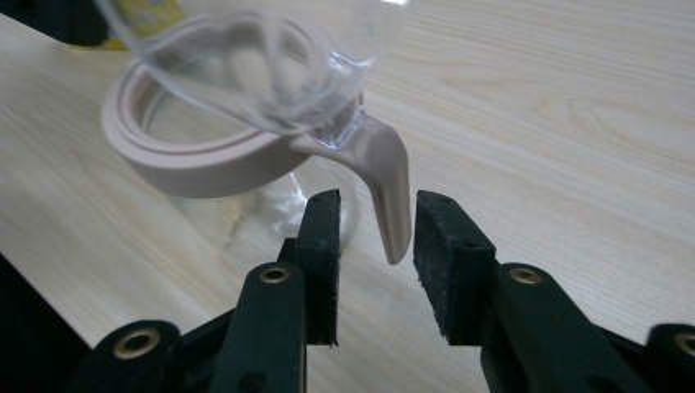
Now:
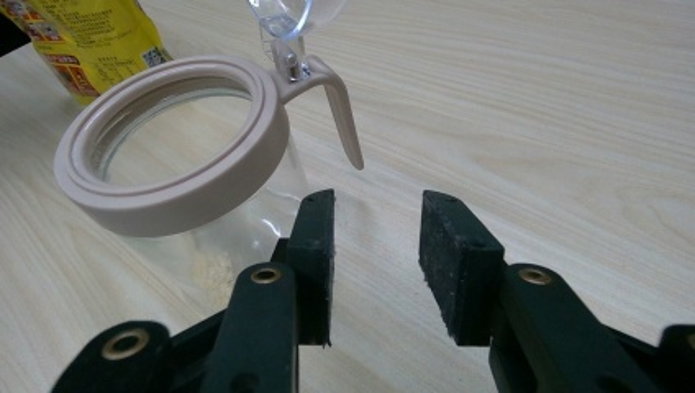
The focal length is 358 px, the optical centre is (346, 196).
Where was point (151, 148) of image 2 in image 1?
hidden
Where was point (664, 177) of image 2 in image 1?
[607, 91]
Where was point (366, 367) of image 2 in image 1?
[351, 245]
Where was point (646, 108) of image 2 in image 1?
[598, 35]
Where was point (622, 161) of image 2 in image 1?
[573, 79]
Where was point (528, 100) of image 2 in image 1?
[495, 31]
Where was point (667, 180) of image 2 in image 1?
[610, 93]
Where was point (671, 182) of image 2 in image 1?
[612, 95]
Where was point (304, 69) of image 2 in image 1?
moved
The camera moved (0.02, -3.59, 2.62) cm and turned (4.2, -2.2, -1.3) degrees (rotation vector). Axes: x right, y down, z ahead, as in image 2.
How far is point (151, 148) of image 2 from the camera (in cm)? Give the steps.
In image 1: hidden, so can't triangulate
Estimated depth: about 26.2 cm
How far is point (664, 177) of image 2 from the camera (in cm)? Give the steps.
In image 1: (607, 91)
Lens distortion: small
Without the rotation = (607, 91) rotated by (-4.2, 2.2, 1.3) degrees = (626, 122)
Shift in y = 122 - 177 = -55 px
Pixels from centre = 122 - 196 = -74 px
Depth = (focal length * move down - pixels from centre * move ahead) / shift = (358 * (-3.59) - (-74) * 2.62) / (-55) = (-1285.22 - (-193.88)) / (-55) = -1091.34 / (-55) = 19.8 cm
